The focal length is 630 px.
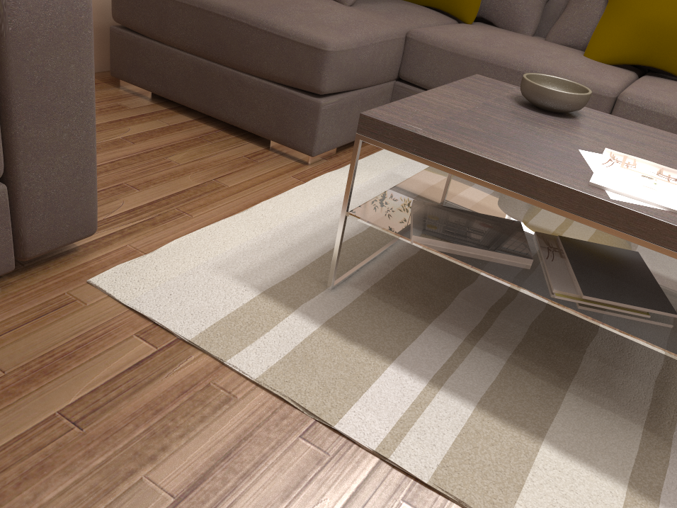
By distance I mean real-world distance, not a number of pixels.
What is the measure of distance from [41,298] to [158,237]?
0.45 m

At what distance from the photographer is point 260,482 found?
1263 millimetres

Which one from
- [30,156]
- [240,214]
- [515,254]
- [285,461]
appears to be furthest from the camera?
[240,214]

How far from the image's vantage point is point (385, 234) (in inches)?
90.0

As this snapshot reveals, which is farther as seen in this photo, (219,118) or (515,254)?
(219,118)

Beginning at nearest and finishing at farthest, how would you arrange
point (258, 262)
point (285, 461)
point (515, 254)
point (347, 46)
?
point (285, 461) → point (515, 254) → point (258, 262) → point (347, 46)

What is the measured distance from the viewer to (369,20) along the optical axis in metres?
2.88

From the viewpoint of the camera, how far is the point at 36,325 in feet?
5.10

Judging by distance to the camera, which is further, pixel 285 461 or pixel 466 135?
pixel 466 135

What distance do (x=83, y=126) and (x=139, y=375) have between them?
0.67m

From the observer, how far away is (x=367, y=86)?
2.86 metres

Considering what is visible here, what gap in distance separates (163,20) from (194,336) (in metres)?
1.84

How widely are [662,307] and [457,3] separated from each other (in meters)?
2.41

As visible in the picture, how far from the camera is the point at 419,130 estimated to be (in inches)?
62.6

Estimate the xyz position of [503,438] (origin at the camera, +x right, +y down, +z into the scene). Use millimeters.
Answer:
(387, 433, 1472)

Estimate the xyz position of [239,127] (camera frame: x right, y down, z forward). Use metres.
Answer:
(-0.45, -0.57, 2.85)

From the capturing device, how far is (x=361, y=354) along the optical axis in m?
1.66

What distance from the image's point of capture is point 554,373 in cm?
173

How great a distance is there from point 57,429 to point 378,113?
1.06m

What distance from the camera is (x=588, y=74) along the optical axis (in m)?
2.69

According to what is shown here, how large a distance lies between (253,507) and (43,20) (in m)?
1.16

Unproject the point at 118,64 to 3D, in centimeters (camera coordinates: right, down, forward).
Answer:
(-109, -94, 313)
